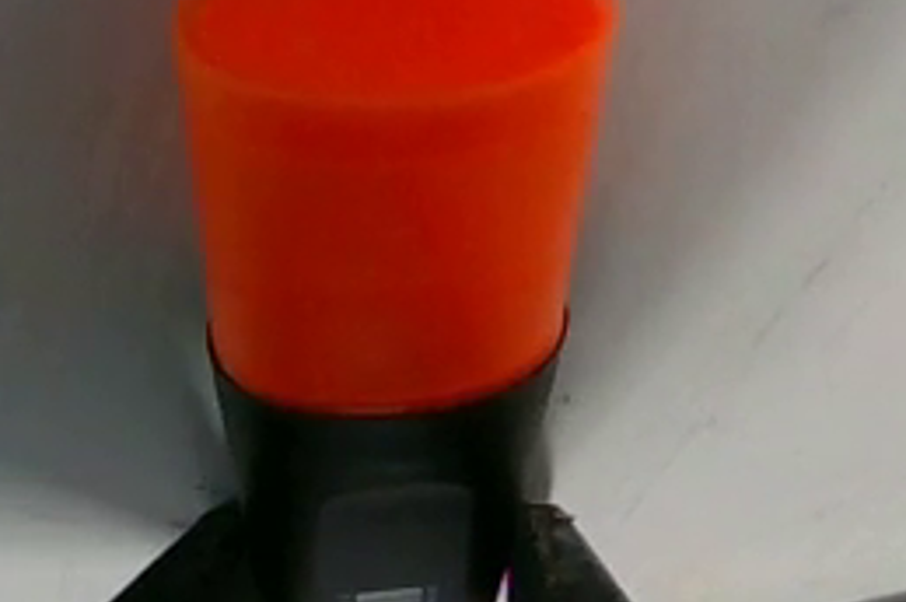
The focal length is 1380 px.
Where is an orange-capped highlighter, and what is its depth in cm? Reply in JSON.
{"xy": [393, 82], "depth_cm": 8.0}
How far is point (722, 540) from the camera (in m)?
0.159
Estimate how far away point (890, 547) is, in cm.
16.4
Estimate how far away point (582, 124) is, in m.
0.089
